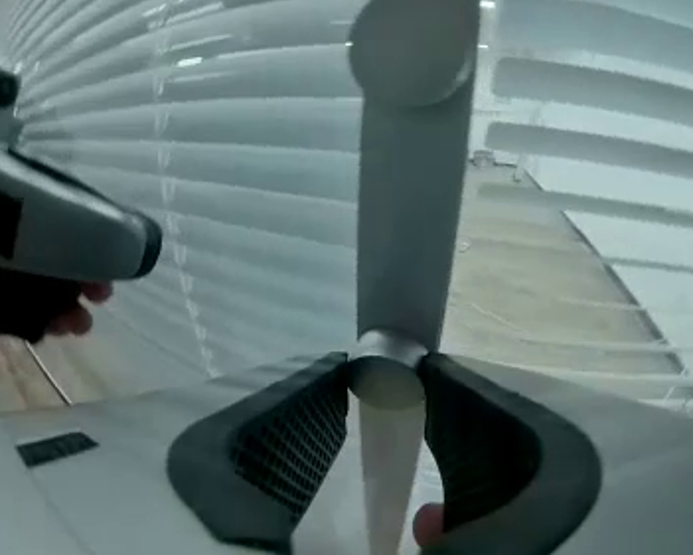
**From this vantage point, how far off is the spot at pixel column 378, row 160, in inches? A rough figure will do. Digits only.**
4

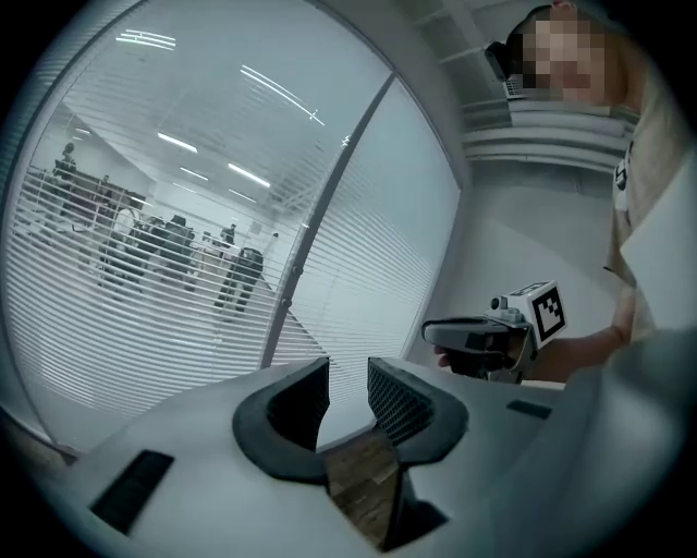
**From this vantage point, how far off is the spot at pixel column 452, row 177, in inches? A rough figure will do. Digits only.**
44

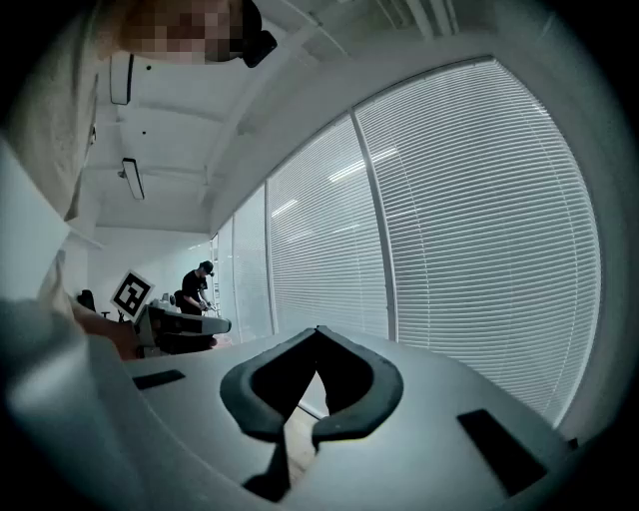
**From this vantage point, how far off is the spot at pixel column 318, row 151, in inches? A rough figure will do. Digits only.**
43

